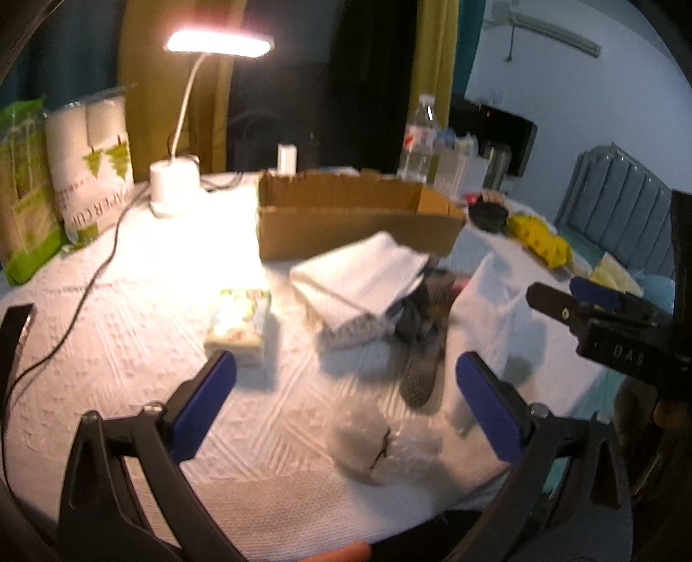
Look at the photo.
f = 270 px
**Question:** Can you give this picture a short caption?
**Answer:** Gripper over a cluttered, lamplit table

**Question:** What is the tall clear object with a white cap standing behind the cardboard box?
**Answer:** It is a plastic bottle.

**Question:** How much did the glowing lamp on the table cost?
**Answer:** I can't tell the lamp's price from a photo.

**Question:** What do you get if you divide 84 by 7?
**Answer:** Dividing 84 by 7 gives 12.

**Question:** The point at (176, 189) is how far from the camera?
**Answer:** ~0.360 m.

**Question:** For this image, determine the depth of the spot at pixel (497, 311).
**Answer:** ~0.215 m.

